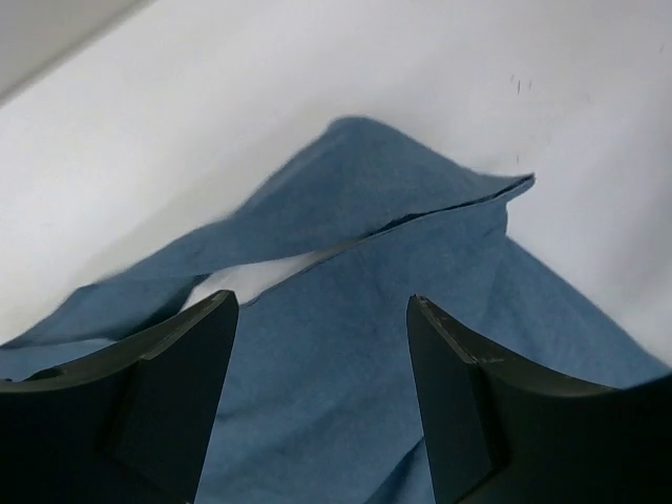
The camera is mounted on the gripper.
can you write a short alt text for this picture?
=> a gripper's two fingers above a crumpled blue cloth on a pale surface.
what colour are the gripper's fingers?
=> they're black.
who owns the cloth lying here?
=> i can't tell who owns it from a photo.
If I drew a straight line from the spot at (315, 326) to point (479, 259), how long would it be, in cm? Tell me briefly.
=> I get 14.6 cm.
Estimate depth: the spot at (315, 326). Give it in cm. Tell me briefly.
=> About 31.9 cm.
